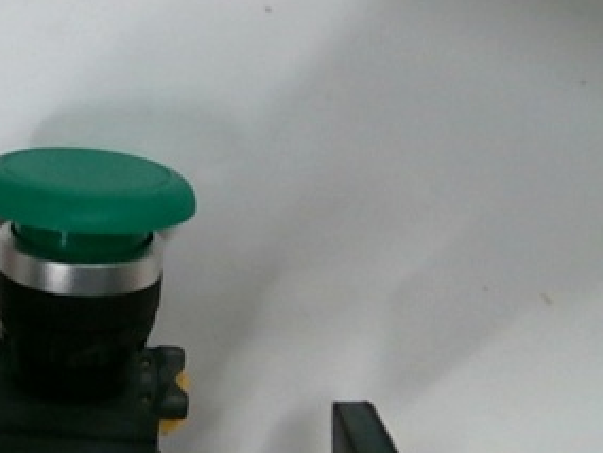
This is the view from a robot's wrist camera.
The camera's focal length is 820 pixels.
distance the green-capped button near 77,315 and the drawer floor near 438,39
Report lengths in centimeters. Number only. 12.1
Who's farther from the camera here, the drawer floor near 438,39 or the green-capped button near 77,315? drawer floor
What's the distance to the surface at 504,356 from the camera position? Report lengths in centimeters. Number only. 24.8
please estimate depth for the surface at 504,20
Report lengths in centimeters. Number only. 22.5
